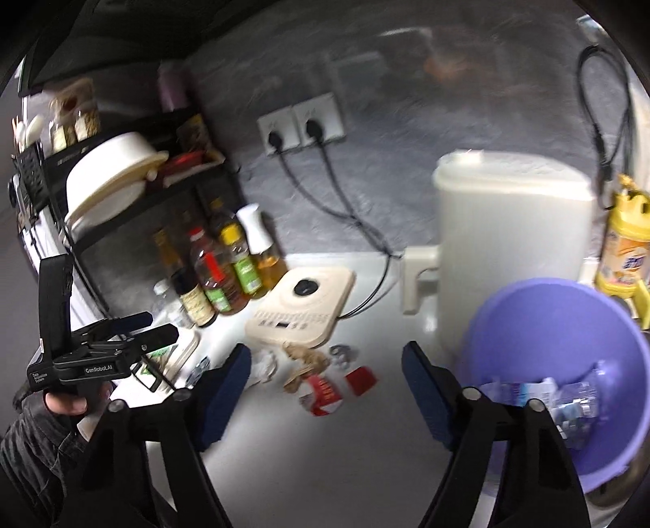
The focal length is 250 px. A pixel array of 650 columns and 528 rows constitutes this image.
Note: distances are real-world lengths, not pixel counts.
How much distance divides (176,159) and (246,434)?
0.504 metres

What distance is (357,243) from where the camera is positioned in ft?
1.745

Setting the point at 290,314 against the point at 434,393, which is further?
the point at 290,314

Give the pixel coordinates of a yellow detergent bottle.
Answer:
(625, 243)

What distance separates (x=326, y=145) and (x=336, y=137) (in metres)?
0.027

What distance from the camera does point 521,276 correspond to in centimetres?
19.3

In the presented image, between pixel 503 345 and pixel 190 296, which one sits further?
pixel 190 296

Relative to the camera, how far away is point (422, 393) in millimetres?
86

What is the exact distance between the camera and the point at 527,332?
0.188 m

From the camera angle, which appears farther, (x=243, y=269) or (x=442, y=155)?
(x=243, y=269)

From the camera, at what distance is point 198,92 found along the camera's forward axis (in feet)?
1.404

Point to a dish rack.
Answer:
(113, 183)

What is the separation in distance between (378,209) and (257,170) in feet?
0.930

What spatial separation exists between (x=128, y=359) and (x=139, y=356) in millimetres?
20

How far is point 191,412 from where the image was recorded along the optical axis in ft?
0.216

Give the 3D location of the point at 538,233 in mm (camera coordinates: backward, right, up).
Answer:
(-165, 196, 41)

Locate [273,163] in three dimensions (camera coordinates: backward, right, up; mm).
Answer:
(-489, -111, 247)

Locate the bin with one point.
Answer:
[560,324]

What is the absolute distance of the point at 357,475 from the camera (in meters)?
0.219

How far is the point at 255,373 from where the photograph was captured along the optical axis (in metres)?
0.383
